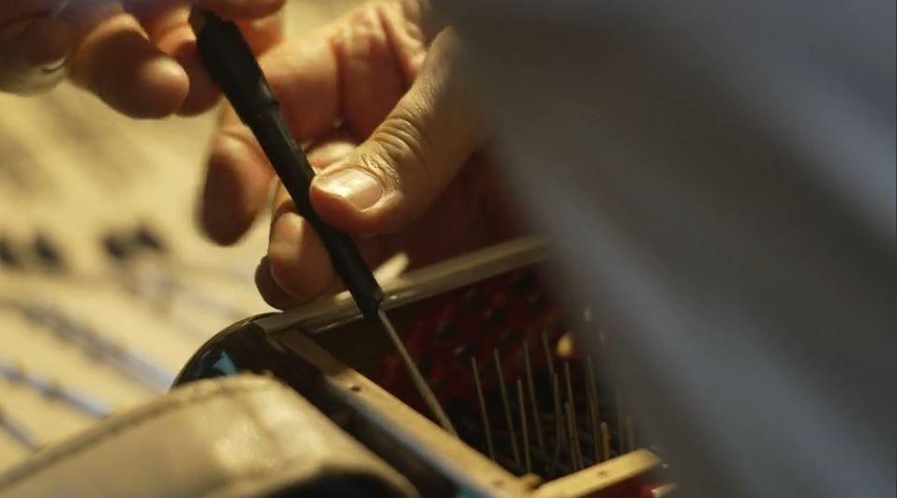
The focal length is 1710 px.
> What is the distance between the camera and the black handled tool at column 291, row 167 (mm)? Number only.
479
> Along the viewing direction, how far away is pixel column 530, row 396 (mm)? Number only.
496
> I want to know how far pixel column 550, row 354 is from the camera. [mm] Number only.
502
